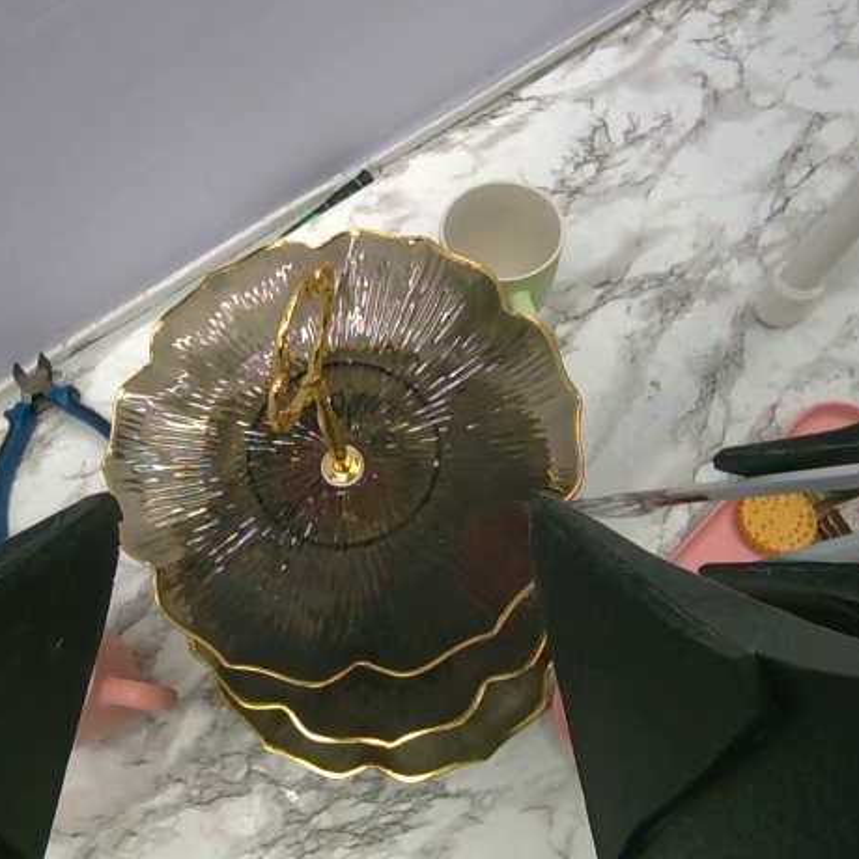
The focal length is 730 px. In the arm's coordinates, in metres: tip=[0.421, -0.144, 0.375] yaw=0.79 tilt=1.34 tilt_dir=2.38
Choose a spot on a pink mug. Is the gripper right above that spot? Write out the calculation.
Pink mug: pixel (118, 691)
Going straight down, the gripper lands at: (368, 623)
Error right in the image ≈ -0.150 m
Error up in the image ≈ -0.004 m
Image right, in the arm's axes = (cos(yaw), sin(yaw)) = (cos(0.79), sin(0.79)) = (0.704, 0.710)
Image up, in the arm's axes = (-sin(yaw), cos(yaw)) = (-0.710, 0.704)
Move = error right × image right + error up × image up = -0.150 × (0.704, 0.710) + (-0.004) × (-0.710, 0.704) = (-0.103, -0.109) m
Goal = tip + move = (0.421, -0.144) + (-0.103, -0.109) = (0.318, -0.253) m
Distance to move = √((-0.103)² + (-0.109)²) = 0.150 m
Lined up (within 0.02 m)? 0.150 ≥ 0.02, so no
